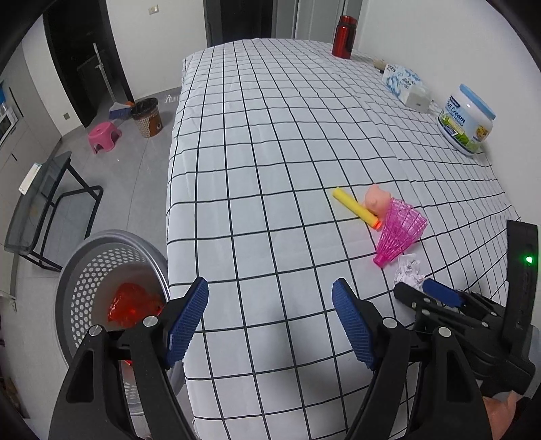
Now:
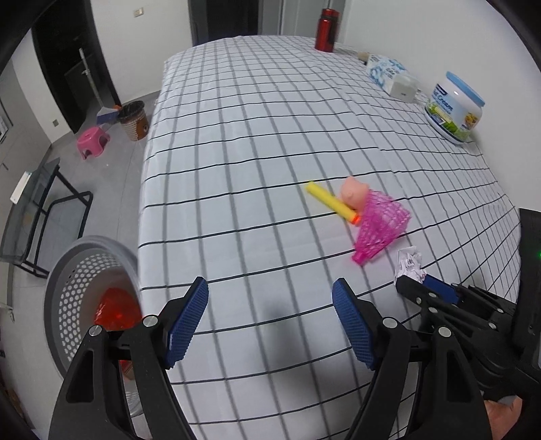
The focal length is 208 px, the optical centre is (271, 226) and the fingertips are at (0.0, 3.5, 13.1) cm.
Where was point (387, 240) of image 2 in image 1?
[405, 245]
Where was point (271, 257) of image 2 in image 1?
[300, 257]
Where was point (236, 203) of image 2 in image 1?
[266, 204]
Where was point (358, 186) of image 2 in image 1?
[381, 194]
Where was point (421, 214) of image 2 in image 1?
[434, 222]
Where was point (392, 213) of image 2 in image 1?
[412, 220]
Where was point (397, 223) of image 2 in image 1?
[416, 229]
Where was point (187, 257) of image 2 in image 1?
[218, 255]
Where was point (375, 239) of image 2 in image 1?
[394, 244]
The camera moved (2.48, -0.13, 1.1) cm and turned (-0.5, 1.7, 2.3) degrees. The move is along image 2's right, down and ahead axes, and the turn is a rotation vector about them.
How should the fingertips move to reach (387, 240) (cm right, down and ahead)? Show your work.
In image 1: (405, 245)
Lens distortion: too large to triangulate
Estimated depth ≈ 18.8 cm
Right of the camera ≈ 11.8 cm
Down from the camera ≈ 1.4 cm
From the fingertips = (right, down, depth) − fingertips = (11.8, 1.4, 18.8) − (0.0, 3.5, 13.1) = (11.8, -2.1, 5.7) cm
Between the fingers? no
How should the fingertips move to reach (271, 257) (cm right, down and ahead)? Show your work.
In image 1: (300, 257)
Lens distortion: small
Without the rotation = (300, 257) rotated by (0.5, -1.7, -2.3) degrees = (295, 254)
Disparity in x = 295 − 271 = 24 px
Pixels from centre = 295 − 271 = 24 px
Depth = (focal length × move right − pixels from centre × move ahead) ÷ disparity = (208 × 2.48 − 24 × 1.1) ÷ 24 = (515.84 − 26.4) ÷ 24 = 489.44 ÷ 24 = 20.4 cm
Right of the camera = (x − centre x) × depth ÷ focal length = (271 − 271) × 20.4 ÷ 208 = 0.0 cm
Down from the camera = (y − centre y) × depth ÷ focal length = (257 − 226) × 20.4 ÷ 208 = 3.0 cm
From the fingertips = (right, down, depth) − fingertips = (0.0, 3.0, 20.4) − (0.0, 3.5, 13.1) = (0.0, -0.5, 7.3) cm
Between the fingers? no
